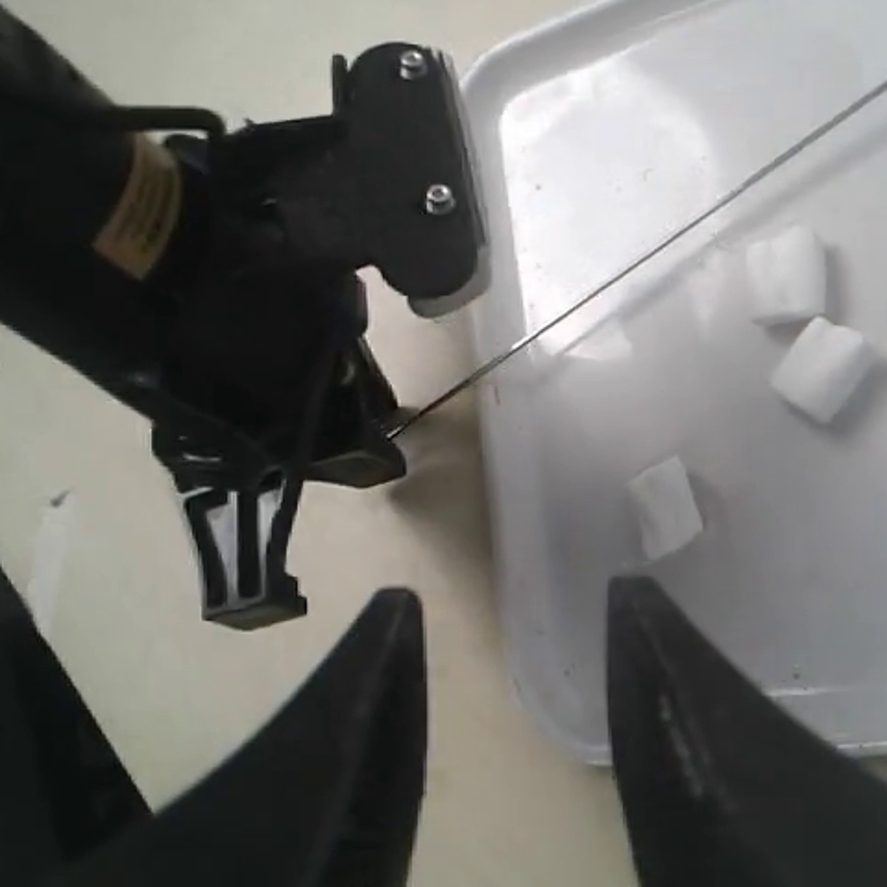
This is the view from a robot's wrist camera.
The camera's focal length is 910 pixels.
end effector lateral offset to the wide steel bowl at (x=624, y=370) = Not in view.
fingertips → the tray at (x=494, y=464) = 19.8 cm.
